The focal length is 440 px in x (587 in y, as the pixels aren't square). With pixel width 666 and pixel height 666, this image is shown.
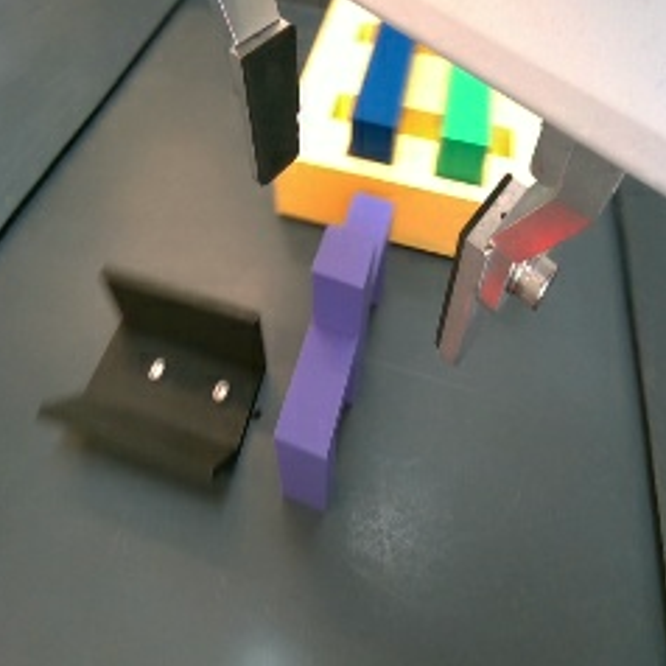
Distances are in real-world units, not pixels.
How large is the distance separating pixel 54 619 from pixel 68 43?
1.404ft

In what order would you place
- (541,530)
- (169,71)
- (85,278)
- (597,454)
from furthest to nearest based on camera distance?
(169,71) > (85,278) > (597,454) > (541,530)

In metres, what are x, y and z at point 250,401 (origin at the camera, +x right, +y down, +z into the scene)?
(-0.059, 0.037, 0.312)

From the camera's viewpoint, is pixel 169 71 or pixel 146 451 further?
pixel 169 71

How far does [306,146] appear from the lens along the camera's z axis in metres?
0.362

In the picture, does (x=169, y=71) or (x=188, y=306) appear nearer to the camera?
(x=188, y=306)

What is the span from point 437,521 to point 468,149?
0.670 ft

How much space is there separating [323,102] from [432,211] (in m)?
0.127

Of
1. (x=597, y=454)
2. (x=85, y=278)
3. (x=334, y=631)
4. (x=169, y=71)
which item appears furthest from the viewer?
(x=169, y=71)

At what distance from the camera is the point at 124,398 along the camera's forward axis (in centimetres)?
31.0

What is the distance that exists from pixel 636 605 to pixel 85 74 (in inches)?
23.40

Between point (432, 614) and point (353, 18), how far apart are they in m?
0.426

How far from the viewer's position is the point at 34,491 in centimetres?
28.7

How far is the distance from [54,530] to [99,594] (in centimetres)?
4.7

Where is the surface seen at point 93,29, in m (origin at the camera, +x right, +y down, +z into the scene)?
(-0.266, -0.254, 0.480)

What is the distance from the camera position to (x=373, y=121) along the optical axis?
33.5 cm

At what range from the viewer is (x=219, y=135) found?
0.455 metres

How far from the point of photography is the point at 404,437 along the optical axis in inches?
12.12

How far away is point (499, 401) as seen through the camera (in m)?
0.321

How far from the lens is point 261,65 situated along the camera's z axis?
5.56 inches

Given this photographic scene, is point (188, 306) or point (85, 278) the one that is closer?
point (188, 306)

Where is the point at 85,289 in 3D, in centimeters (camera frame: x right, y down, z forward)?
(-20.7, -2.7, 36.3)

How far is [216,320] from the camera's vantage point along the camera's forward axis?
0.991 ft
